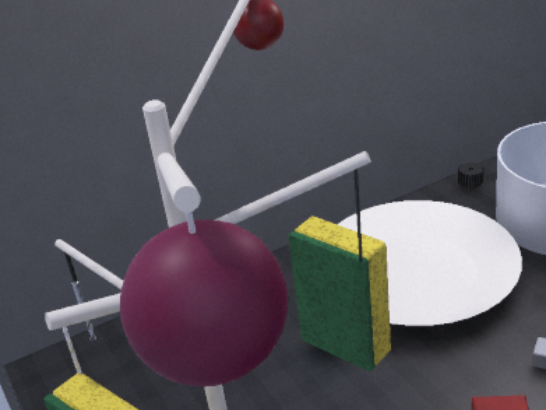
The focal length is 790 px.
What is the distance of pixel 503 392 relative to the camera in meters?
0.76

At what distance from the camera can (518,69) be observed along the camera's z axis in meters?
1.57

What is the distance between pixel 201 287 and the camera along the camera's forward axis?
0.31 metres

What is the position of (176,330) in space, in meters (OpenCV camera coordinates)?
(-0.037, 0.048, 0.308)

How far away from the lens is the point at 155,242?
327 mm

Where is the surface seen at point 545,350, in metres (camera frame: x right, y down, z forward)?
(0.271, 0.145, 0.770)

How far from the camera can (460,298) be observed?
0.87 meters

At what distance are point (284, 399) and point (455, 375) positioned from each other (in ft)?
0.57

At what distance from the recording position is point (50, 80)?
1.12 meters

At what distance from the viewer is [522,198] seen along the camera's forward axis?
0.91 m

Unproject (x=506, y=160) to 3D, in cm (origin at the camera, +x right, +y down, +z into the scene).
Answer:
(29.8, -5.7, 99.7)

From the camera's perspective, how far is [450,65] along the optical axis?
1.47 metres

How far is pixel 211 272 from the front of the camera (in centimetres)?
31.0
